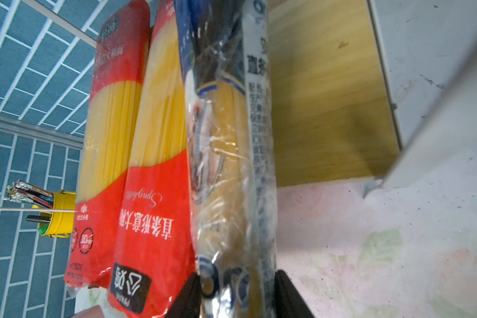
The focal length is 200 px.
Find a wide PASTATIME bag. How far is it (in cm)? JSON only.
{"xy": [123, 40], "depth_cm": 21.1}
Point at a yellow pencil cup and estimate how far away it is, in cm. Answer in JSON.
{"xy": [61, 223], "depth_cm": 44.5}
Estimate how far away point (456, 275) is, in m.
0.176
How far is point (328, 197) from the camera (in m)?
0.245
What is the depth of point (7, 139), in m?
0.542
